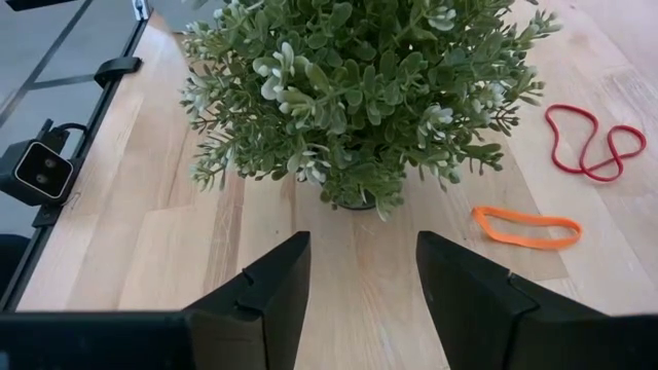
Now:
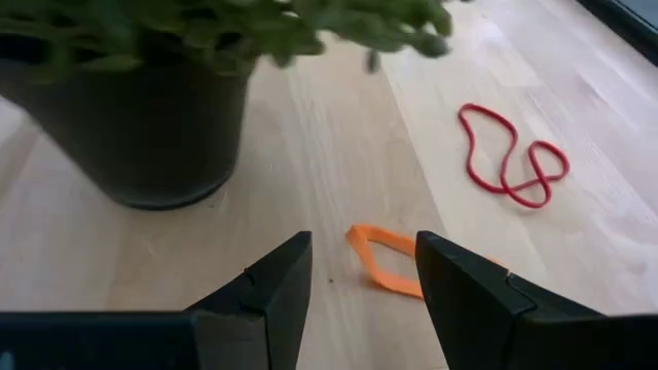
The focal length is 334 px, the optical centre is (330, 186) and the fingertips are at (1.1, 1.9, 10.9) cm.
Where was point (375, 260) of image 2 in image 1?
[489, 226]
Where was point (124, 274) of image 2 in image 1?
[360, 243]
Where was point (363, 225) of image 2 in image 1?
[480, 207]
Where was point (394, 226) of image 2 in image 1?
[500, 205]
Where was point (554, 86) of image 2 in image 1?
[641, 65]
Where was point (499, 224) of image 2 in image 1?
[578, 195]
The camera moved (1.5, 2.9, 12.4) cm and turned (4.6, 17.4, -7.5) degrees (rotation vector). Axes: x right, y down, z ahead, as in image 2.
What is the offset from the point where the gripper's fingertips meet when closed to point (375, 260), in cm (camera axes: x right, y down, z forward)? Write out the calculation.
Match in image 1: (489, 226)
Lens distortion: small
With the camera's turn undone = (489, 226) rotated by (-4.6, -17.4, 7.5) degrees = (371, 262)
Parallax in x = 371 - 375 = -4 px, too small to triangulate
Estimated depth ≈ 14.3 cm
Right of the camera = (x - centre x) * depth / focal length = (375 - 330) * 14.3 / 334 = 1.9 cm
Down from the camera = (y - centre y) * depth / focal length = (260 - 186) * 14.3 / 334 = 3.2 cm
From the fingertips = (right, down, depth) - fingertips = (1.9, 3.2, 14.3) - (1.1, 1.9, 10.9) = (0.8, 1.3, 3.4) cm
Between the fingers? no
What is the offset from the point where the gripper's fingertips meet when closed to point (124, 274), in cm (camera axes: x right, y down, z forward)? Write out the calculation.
Match in image 1: (360, 243)
Lens distortion: small
With the camera's turn undone = (360, 243) rotated by (-4.6, -17.4, 7.5) degrees = (247, 270)
Parallax in x = 247 - 124 = 123 px
Pixels from centre = 247 - 330 = -83 px
Depth = (focal length * move right - pixels from centre * move ahead) / parallax = (334 * 1.5 - (-83) * 12.4) / 123 = (501 - (-1029.2)) / 123 = 1530.2 / 123 = 12.4 cm
Right of the camera = (x - centre x) * depth / focal length = (124 - 330) * 12.4 / 334 = -7.6 cm
Down from the camera = (y - centre y) * depth / focal length = (274 - 186) * 12.4 / 334 = 3.3 cm
From the fingertips = (right, down, depth) - fingertips = (-7.6, 3.3, 12.4) - (1.1, 1.9, 10.9) = (-8.7, 1.4, 1.5) cm
Between the fingers? no
